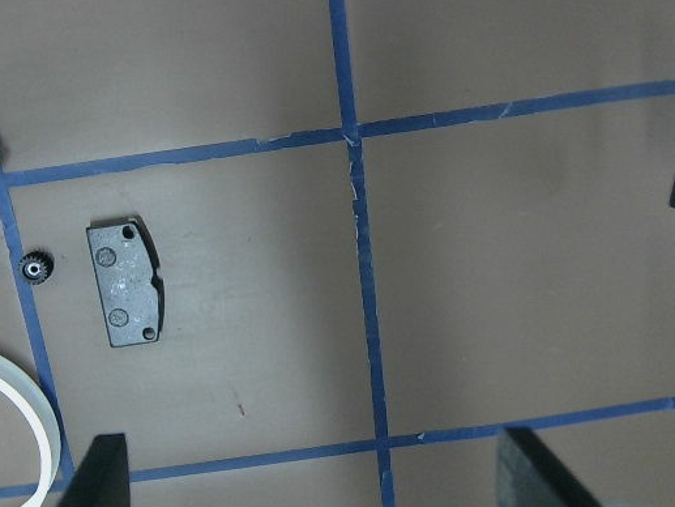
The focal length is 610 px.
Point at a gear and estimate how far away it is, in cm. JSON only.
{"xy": [38, 263], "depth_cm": 41.2}
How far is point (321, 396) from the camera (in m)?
0.451
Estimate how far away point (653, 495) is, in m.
0.479
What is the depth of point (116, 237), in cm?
40.9
